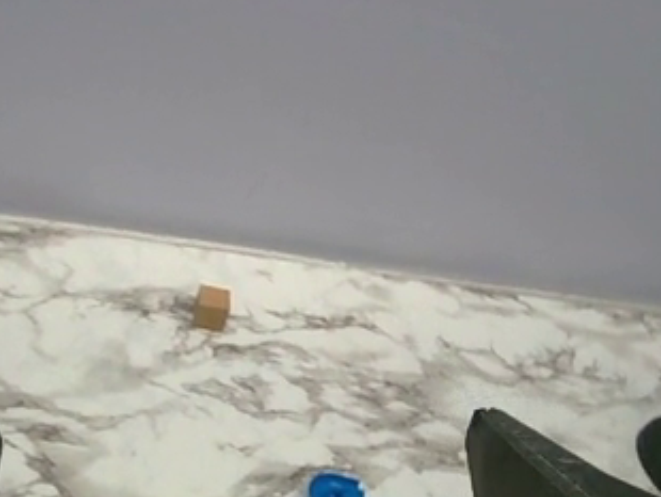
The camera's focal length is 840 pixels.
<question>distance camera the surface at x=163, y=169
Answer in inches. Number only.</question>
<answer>27.8</answer>
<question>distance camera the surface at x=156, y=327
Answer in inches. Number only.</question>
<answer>25.6</answer>
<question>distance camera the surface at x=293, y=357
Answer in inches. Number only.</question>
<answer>26.7</answer>
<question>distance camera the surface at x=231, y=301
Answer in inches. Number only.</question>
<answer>27.7</answer>
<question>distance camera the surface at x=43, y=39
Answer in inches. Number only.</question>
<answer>24.1</answer>
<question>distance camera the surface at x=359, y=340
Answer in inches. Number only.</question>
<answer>28.5</answer>
